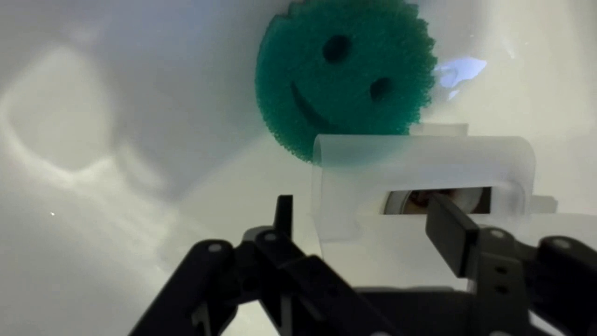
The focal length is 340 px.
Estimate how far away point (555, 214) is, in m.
0.264
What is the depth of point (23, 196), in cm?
22.3
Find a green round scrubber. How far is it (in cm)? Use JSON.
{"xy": [347, 61], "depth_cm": 17.5}
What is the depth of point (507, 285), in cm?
8.8
